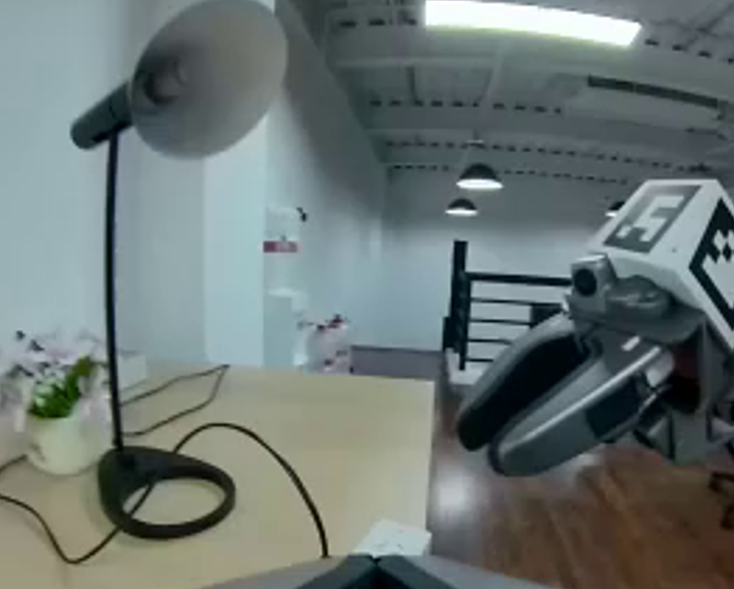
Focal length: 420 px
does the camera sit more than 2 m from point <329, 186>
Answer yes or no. yes
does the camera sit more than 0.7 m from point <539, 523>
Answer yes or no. yes
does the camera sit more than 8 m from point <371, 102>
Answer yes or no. no
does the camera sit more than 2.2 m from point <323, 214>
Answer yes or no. yes
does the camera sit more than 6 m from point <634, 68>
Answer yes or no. no
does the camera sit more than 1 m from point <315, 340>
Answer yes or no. yes
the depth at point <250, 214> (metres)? 1.64
